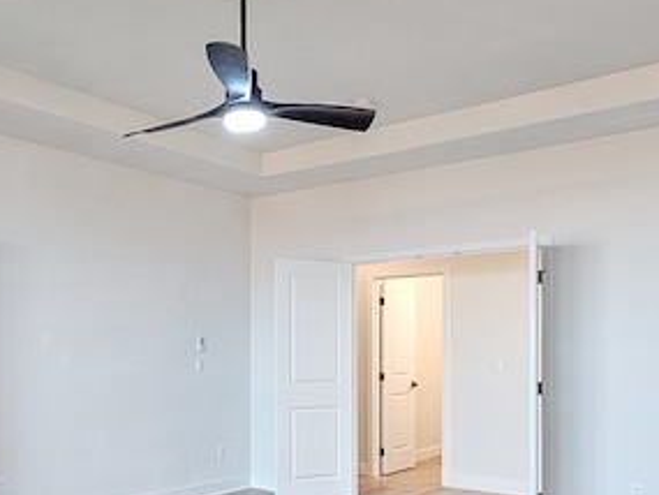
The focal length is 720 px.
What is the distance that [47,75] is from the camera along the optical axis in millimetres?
4492

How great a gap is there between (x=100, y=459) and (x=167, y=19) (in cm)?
340

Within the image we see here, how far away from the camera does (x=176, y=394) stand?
6200 mm

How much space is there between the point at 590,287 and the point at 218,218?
126 inches

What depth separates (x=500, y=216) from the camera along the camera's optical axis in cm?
612

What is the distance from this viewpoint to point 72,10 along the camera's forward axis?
3.70 meters

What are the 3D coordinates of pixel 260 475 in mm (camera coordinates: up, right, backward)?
(-2262, -693, -6964)

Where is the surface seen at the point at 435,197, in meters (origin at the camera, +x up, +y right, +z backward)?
(0.38, 0.83, -6.42)

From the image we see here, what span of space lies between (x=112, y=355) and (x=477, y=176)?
3278 mm

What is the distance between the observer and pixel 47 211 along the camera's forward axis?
5242 mm

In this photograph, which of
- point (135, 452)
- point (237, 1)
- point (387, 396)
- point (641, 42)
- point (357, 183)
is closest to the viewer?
point (237, 1)

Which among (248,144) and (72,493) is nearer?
(72,493)

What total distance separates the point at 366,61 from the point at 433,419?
18.7ft

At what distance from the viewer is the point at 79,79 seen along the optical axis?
15.1 ft

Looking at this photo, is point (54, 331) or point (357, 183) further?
point (357, 183)

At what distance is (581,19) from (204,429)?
4.31 meters

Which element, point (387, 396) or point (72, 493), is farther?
point (387, 396)

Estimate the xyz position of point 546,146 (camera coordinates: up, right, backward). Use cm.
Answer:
(71, 155, -600)

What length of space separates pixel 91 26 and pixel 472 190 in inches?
136

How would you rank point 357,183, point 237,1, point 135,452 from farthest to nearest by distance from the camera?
point 357,183 → point 135,452 → point 237,1

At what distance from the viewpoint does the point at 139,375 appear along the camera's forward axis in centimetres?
586

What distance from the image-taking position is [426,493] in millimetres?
7103

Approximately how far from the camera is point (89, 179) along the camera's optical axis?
5614mm
